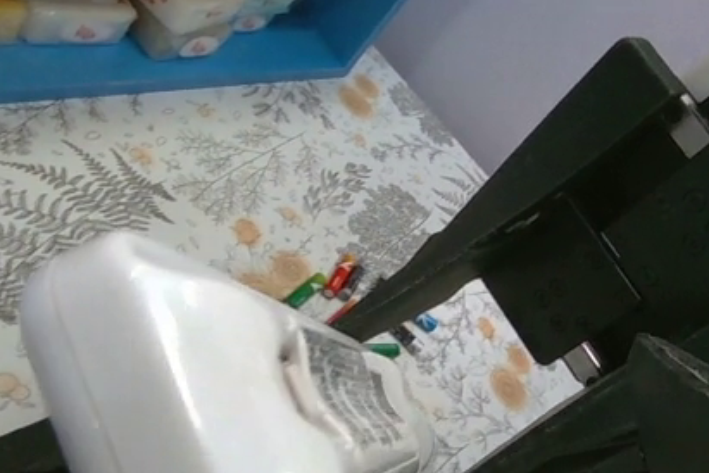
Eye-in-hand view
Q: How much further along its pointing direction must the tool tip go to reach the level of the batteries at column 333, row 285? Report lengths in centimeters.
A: 20.9 cm forward.
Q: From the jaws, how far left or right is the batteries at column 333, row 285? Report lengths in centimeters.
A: 8.0 cm left.
